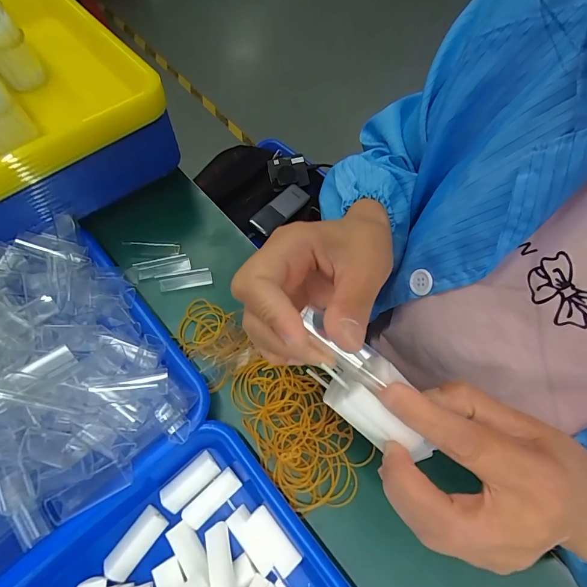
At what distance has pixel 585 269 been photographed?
186 millimetres

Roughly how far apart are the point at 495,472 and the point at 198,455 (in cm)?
22.0

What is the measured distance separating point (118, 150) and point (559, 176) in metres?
0.34

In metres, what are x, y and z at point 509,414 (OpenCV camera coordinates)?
(0.121, 0.067, 0.192)

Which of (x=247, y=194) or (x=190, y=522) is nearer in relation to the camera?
(x=190, y=522)

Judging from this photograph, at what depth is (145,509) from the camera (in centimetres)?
26.7

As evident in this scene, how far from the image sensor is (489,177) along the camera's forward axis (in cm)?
21.0

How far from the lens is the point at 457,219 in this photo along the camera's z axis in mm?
230

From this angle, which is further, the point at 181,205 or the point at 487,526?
the point at 181,205

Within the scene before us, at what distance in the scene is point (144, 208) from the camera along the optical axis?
1.231ft

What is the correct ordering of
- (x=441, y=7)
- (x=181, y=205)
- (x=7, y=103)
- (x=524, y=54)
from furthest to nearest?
(x=441, y=7)
(x=181, y=205)
(x=7, y=103)
(x=524, y=54)

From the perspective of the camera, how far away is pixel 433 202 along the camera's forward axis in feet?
0.85

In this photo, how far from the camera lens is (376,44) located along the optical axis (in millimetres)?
571

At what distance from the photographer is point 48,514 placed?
0.804ft

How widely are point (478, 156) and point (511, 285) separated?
85mm

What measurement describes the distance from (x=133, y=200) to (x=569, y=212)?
0.38 m

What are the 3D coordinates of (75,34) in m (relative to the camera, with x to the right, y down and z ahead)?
(-0.242, -0.287, 0.376)

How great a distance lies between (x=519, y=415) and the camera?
0.19 metres

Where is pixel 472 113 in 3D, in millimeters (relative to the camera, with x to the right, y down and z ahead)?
(119, -120, 226)

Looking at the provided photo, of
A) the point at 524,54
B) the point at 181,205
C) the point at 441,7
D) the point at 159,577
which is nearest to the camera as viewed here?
the point at 524,54

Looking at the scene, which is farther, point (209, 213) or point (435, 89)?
point (209, 213)

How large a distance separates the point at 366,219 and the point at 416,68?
0.60 meters

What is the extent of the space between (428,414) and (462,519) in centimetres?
4.2
